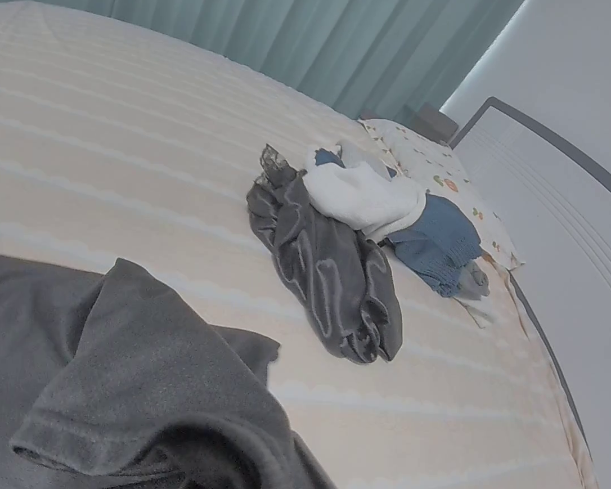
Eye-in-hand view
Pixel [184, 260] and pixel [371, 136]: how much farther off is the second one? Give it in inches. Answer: Pixel [371, 136] is 32.5 inches farther back.
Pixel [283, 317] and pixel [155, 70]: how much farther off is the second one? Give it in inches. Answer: Pixel [155, 70] is 11.6 inches farther back.
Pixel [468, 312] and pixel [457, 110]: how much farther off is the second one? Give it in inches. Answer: Pixel [457, 110] is 34.4 inches farther back.
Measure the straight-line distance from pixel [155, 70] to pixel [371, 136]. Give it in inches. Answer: Looks like 30.0 inches.
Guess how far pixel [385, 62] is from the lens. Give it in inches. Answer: It's roughly 54.1 inches from the lens.
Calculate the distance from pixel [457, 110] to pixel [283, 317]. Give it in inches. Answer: Looks like 61.8 inches.
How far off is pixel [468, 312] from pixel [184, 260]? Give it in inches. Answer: roughly 19.7 inches
